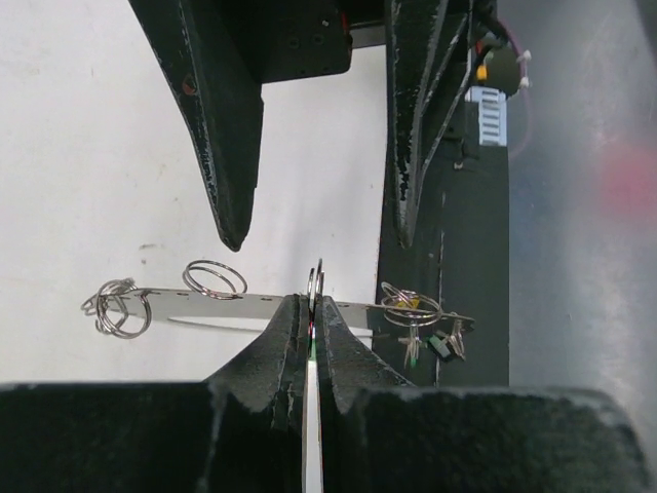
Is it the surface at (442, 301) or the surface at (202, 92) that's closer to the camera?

the surface at (202, 92)

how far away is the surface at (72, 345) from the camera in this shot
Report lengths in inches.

16.3 in

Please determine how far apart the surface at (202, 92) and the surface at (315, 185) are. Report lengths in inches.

13.0 in

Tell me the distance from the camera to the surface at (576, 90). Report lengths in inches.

19.8 in

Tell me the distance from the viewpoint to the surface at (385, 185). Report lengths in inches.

18.4 in

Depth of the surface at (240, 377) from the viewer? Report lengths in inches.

3.1 in

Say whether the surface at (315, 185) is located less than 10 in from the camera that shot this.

no

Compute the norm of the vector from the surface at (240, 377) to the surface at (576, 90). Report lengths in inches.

21.8 in

